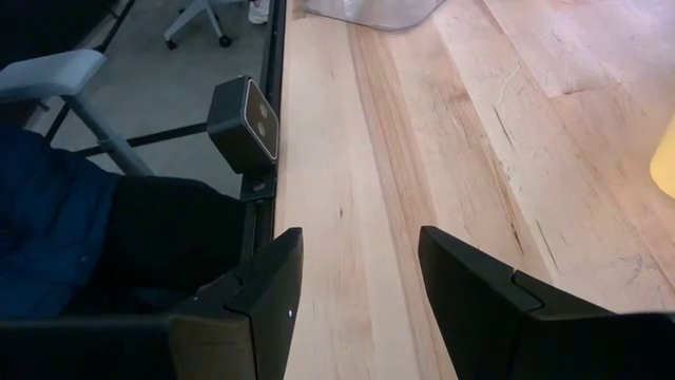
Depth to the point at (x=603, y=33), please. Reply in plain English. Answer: The depth of the point at (x=603, y=33) is 24.6 cm.
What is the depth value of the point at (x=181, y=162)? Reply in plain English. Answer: From where the picture was taken, the point at (x=181, y=162) is about 143.7 cm away.
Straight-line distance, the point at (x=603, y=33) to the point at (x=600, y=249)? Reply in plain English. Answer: The point at (x=603, y=33) and the point at (x=600, y=249) are 17.7 cm apart.
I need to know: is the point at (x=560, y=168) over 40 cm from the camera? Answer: No
